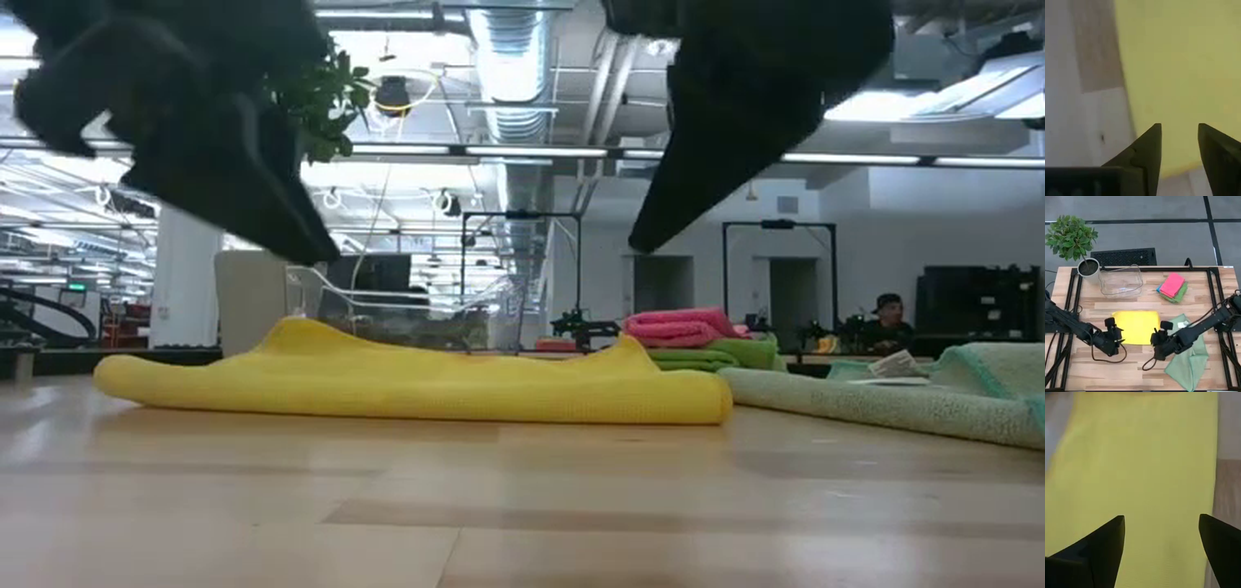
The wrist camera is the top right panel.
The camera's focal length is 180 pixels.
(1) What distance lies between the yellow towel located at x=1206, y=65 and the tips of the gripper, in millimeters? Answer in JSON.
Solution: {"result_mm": 134}
